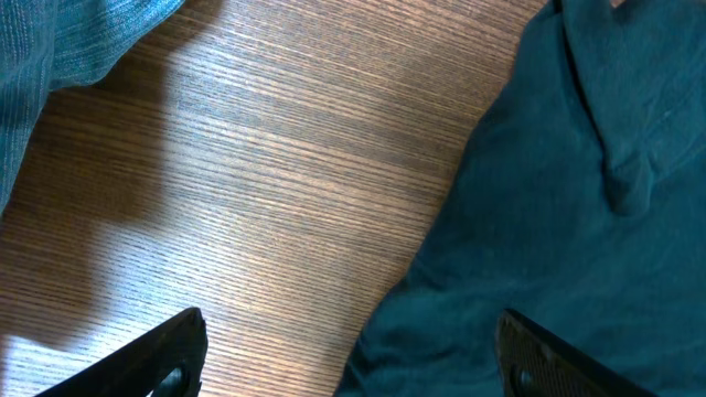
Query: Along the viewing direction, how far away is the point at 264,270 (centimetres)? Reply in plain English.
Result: 16.1 centimeters, roughly.
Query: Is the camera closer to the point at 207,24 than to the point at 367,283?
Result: Yes
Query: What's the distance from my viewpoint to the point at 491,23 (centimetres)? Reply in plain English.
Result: I'd estimate 14.8 centimeters.
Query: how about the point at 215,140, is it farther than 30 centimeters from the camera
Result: No
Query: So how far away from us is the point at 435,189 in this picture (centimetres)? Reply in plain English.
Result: Approximately 16.1 centimeters.
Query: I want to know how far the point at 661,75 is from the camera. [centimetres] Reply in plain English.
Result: The camera is 15.5 centimeters from the point at 661,75.
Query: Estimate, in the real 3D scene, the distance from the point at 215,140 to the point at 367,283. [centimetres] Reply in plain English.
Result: My estimate is 9.2 centimeters.
